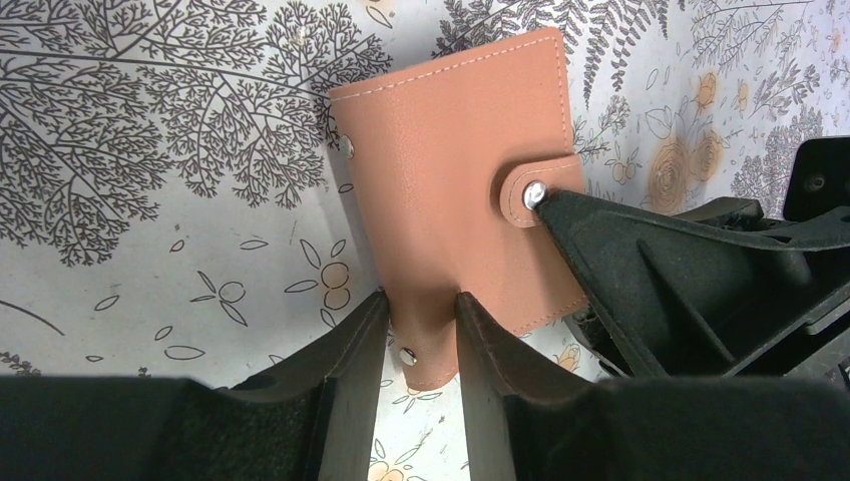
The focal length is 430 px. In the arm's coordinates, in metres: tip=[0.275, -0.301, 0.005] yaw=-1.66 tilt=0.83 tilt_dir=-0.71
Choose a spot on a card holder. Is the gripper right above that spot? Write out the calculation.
Card holder: pixel (455, 125)
Going straight down, the gripper lands at: (420, 299)
Offset right in the image ≈ 0.005 m
Offset up in the image ≈ 0.058 m
Image right, in the arm's axes = (cos(yaw), sin(yaw)) = (cos(-1.66), sin(-1.66)) = (-0.089, -0.996)
Image up, in the arm's axes = (-sin(yaw), cos(yaw)) = (0.996, -0.089)
Move = offset right · image right + offset up · image up = 0.005 · (-0.089, -0.996) + 0.058 · (0.996, -0.089) = (0.057, -0.010) m
Target = tip + move = (0.275, -0.301) + (0.057, -0.010) = (0.332, -0.311) m
Length of the move = √(0.057² + (-0.010)²) = 0.058 m
Lined up (within 0.02 m)? 0.058 ≥ 0.02, so no
